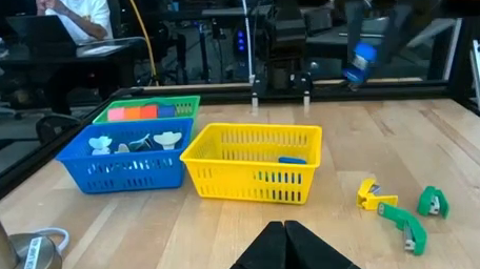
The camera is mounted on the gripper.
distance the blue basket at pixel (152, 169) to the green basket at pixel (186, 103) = 21.4 cm
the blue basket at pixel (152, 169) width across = 14.0 cm
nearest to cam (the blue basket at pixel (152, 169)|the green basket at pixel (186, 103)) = the blue basket
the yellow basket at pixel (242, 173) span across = 14.8 cm
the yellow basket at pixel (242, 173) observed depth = 37.1 cm
